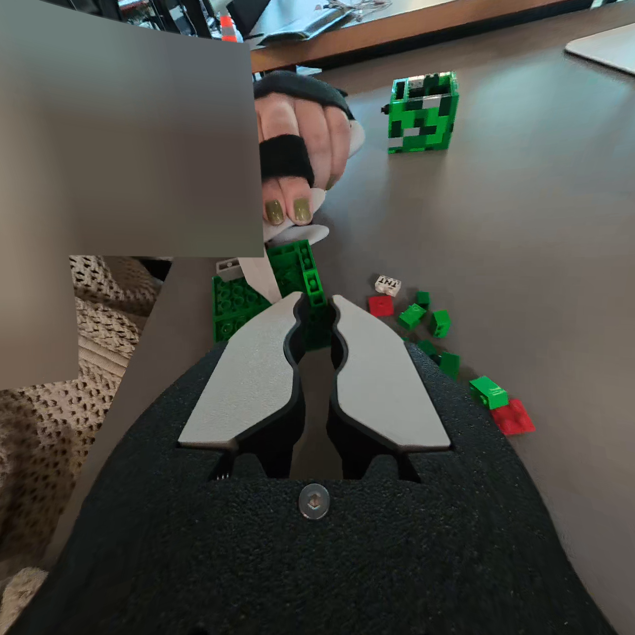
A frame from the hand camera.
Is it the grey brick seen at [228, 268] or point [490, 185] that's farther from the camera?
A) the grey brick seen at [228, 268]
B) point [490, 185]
B)
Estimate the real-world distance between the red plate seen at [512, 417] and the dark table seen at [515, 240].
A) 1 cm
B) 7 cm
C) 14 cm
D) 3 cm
C)
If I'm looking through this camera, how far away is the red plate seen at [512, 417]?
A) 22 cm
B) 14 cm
B)
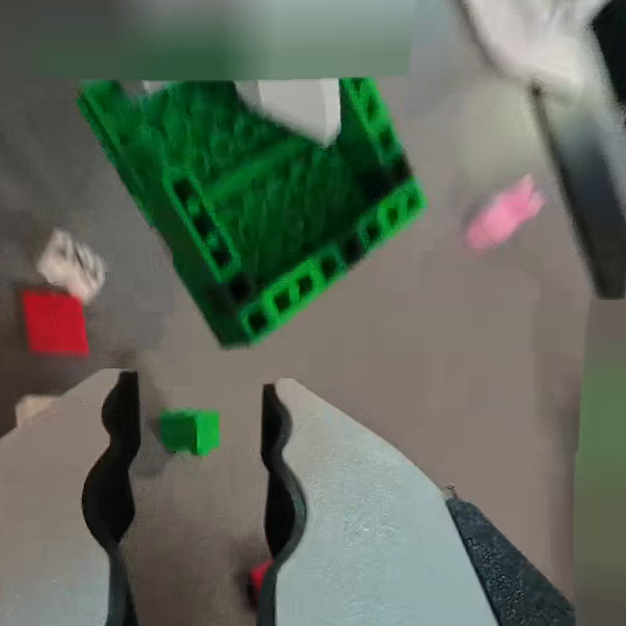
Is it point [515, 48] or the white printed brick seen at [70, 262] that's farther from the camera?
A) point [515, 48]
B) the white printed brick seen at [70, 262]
A)
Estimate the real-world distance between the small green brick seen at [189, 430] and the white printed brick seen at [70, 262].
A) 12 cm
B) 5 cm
B)
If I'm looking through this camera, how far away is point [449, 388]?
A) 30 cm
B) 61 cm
A)
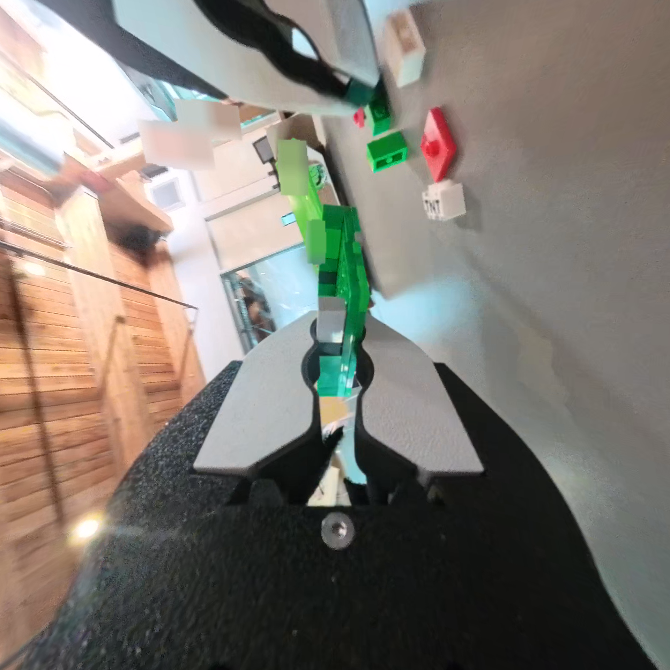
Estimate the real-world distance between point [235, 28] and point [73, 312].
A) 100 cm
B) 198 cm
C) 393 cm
C)
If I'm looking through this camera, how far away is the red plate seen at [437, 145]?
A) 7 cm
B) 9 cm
B)
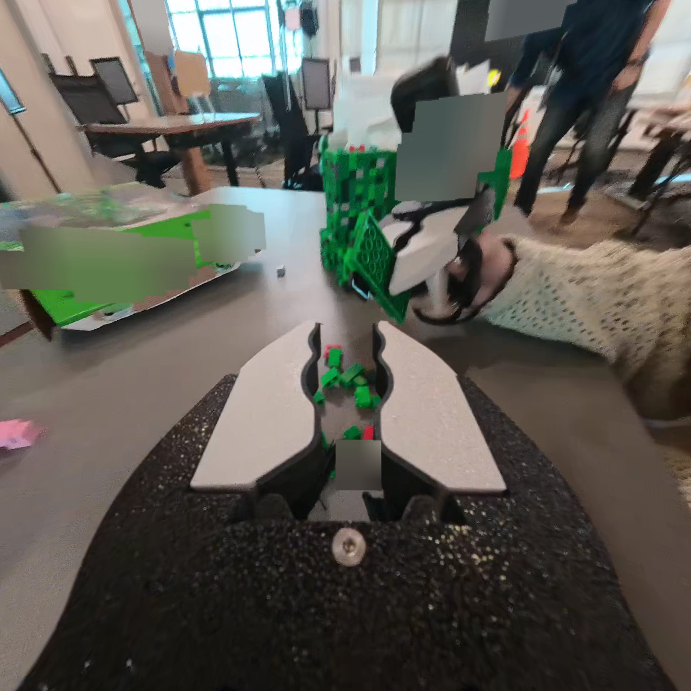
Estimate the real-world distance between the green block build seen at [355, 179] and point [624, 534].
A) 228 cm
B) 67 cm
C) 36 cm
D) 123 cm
C)
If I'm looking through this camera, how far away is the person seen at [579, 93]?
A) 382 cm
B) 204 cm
B)
